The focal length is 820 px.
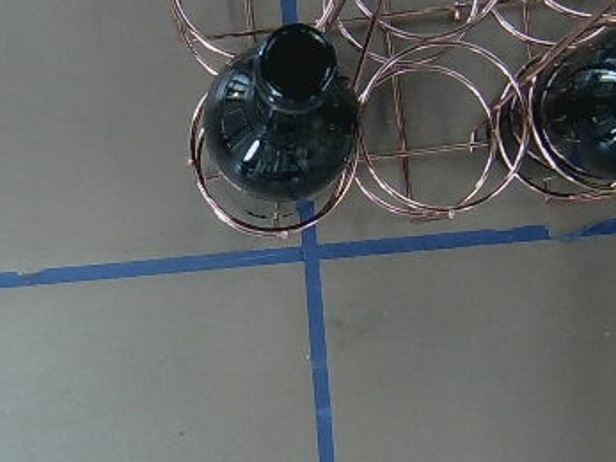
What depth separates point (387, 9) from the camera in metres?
0.534

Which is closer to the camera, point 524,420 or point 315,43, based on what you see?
point 315,43

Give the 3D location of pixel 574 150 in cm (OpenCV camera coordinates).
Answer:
(12.4, -3.7, 39.7)

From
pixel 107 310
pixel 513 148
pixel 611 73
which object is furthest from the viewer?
pixel 107 310

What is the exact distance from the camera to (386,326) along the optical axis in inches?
20.75

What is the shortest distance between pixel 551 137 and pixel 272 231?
0.524 feet

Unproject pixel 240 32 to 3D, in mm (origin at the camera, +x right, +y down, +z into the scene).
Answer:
(-43, -125, 525)

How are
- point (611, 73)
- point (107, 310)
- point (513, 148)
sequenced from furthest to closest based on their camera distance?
point (107, 310), point (513, 148), point (611, 73)

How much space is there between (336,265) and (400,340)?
63 mm

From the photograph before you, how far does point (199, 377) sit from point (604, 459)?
26.6 centimetres

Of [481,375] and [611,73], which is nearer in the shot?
[611,73]

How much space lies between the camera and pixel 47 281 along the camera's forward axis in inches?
20.24

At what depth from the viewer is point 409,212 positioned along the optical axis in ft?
1.586

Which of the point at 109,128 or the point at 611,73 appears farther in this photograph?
the point at 109,128

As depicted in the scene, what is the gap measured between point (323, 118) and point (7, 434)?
313mm

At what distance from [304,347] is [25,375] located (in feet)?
0.591

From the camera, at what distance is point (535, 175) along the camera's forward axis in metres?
0.512

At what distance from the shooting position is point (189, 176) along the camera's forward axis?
522mm

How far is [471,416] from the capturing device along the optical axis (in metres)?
0.529

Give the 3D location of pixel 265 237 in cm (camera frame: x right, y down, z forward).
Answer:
(-2.7, 0.4, 52.4)

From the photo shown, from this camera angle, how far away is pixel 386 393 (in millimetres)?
526

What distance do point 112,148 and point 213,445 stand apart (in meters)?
0.201

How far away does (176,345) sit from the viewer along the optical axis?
51.8 centimetres
